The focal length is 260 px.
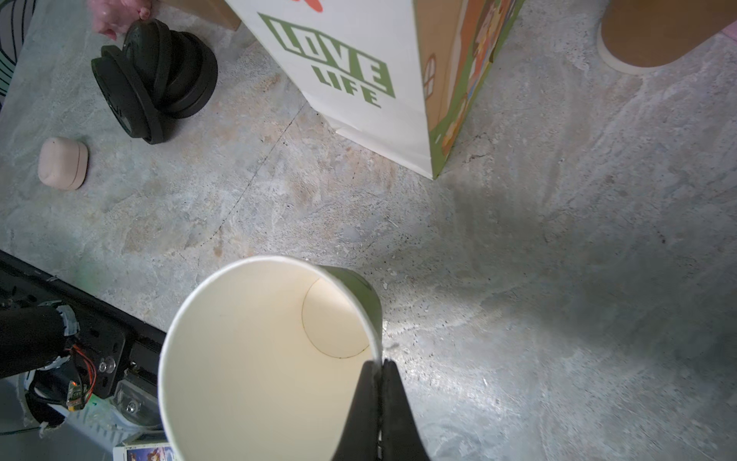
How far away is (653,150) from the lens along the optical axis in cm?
20.0

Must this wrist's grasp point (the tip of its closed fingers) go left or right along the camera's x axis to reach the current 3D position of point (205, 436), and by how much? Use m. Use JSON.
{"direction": "left", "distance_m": 0.067}

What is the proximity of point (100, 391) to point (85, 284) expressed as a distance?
11.9 centimetres

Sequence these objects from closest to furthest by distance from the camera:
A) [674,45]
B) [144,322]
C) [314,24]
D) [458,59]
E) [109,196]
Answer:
1. [314,24]
2. [458,59]
3. [674,45]
4. [144,322]
5. [109,196]

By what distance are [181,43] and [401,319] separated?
0.349 meters

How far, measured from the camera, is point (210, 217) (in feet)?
0.925

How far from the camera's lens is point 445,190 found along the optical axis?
0.759ft

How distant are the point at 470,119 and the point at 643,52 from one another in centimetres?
12.1

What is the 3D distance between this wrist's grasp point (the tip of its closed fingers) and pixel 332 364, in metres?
0.090

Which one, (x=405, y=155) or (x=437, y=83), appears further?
(x=405, y=155)

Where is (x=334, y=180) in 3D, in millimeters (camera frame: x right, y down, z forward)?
(-44, -42, 255)

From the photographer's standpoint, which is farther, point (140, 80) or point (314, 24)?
point (140, 80)

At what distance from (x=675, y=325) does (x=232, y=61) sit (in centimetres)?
46.8

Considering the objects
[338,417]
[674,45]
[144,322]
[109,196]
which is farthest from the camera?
[109,196]

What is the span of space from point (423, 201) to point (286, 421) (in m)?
0.177

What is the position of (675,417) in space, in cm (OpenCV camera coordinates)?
(20.8, 12.6, 18.2)

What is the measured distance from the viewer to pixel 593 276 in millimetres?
201

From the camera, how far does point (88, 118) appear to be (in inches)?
13.30

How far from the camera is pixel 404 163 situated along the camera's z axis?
228mm

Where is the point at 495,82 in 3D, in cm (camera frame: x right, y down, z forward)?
(10.3, -12.0, 23.1)

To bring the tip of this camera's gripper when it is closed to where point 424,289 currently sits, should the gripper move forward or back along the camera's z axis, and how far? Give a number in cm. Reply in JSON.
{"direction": "forward", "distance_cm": 13.3}

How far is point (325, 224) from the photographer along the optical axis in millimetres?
253

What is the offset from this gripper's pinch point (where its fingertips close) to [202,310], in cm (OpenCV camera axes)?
(-7.3, -1.8, 1.4)

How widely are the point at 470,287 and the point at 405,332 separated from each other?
0.217 feet

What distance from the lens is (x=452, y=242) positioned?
0.226 metres

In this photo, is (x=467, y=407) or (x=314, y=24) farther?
(x=467, y=407)

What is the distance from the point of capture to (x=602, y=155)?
207 mm
